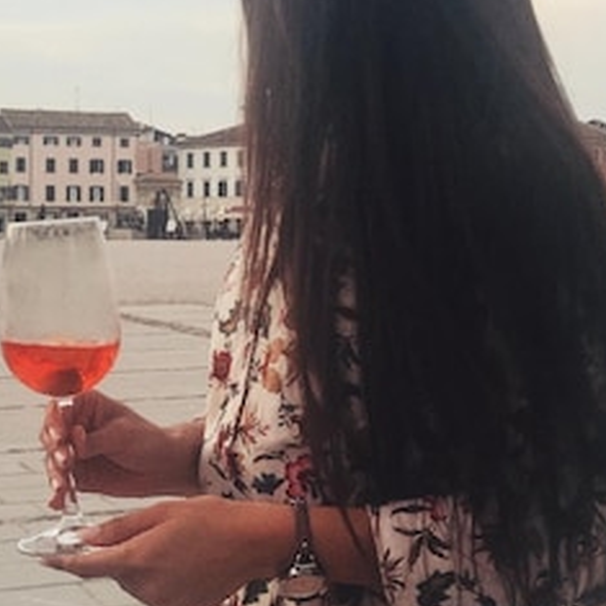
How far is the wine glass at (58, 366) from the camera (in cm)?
131.7
